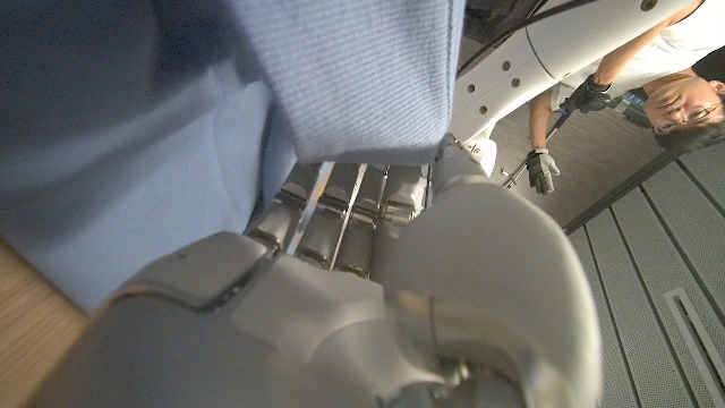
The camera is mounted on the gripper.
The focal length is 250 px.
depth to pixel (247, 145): 0.248 m
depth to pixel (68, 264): 0.148 m
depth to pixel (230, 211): 0.270 m
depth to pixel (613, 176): 1.630 m
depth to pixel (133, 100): 0.134 m
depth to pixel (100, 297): 0.177 m
